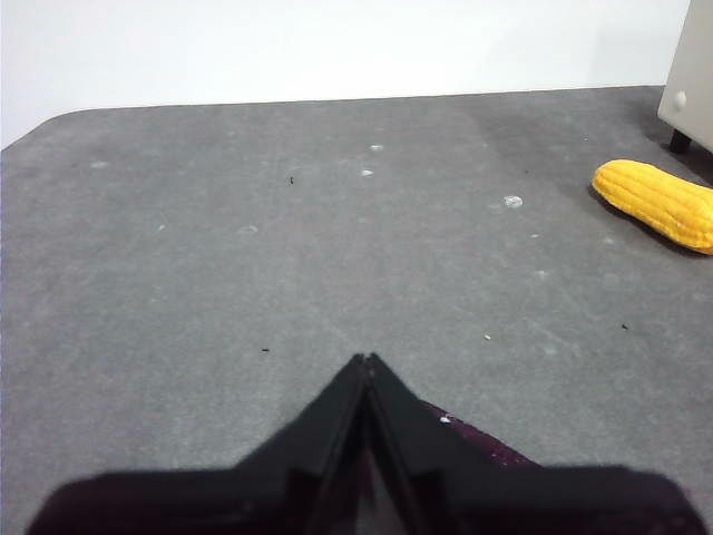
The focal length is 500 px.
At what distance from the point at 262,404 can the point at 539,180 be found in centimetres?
34.7

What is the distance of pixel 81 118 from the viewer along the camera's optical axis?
682mm

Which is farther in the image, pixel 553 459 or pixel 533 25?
pixel 533 25

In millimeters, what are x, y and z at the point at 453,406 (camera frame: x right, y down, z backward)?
(47, 72, -265)

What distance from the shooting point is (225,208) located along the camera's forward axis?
0.454 m

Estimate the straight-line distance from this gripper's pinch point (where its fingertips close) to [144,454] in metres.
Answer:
0.175

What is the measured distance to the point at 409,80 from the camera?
2.376 feet

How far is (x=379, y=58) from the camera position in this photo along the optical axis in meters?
0.704

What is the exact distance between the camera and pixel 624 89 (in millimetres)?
727

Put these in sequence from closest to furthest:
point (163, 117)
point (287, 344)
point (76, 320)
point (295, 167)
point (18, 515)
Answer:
point (18, 515)
point (287, 344)
point (76, 320)
point (295, 167)
point (163, 117)

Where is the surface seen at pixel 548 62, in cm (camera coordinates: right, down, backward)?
(26.1, -29.2, -72.4)

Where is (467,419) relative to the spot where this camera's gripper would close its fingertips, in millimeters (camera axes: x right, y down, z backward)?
(51, 47, -135)

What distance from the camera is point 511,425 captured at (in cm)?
25.4

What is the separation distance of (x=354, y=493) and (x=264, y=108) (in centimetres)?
66.5

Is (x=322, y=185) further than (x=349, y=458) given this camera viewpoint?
Yes

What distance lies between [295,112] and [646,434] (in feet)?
1.886

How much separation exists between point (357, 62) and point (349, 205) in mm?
340

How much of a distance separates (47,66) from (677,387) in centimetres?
78.8

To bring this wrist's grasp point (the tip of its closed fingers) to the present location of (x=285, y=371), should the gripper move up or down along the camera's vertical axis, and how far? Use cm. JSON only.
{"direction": "down", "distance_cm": 2.9}

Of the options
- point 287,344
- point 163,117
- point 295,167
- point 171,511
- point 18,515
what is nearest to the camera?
point 171,511

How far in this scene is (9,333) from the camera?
0.321 metres

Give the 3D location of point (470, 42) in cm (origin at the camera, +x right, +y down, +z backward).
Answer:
(14.6, -31.1, -70.2)

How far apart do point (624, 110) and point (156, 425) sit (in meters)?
0.646

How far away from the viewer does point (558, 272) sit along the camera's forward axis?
1.181 feet

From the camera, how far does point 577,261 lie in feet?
1.218

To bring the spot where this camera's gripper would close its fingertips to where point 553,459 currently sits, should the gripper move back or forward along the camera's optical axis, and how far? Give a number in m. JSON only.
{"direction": "forward", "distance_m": 0.114}

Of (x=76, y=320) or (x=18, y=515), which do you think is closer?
(x=18, y=515)
